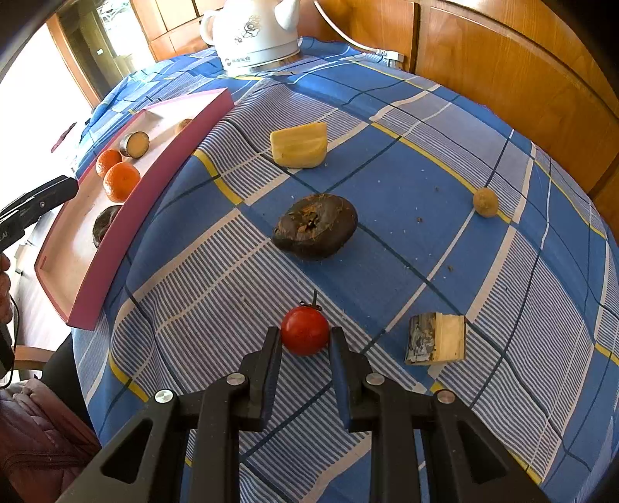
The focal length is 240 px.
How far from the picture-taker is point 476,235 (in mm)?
147

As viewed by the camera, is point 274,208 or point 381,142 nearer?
point 274,208

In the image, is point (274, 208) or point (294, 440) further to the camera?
point (274, 208)

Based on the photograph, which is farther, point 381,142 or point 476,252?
point 381,142

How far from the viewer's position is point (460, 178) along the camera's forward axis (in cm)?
16.7

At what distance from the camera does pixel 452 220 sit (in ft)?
0.507

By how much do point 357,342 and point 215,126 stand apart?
0.235m

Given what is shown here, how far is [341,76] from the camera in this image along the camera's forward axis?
0.245 metres

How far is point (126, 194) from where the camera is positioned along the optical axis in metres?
0.175

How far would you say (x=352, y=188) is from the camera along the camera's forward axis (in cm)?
17.2

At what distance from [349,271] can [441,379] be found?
9.0 centimetres

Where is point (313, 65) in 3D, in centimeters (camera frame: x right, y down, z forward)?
(1.6, -34.3, 28.8)

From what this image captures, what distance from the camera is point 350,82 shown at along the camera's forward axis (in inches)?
9.26

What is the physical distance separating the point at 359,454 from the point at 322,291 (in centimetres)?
10.1

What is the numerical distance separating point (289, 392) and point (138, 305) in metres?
0.115

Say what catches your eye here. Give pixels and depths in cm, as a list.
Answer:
- dark fruit (315, 226): 12.7 cm
- red cherry tomato (305, 336): 11.2 cm
- cut block (435, 343): 9.6 cm
- yellow wedge (299, 145): 16.3 cm
- blue checked tablecloth (426, 163): 17.7 cm
- small tan ball (484, 201): 14.3 cm

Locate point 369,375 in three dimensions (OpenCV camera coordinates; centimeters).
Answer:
(2.4, 3.9, 7.9)

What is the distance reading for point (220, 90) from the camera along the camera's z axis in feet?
0.694
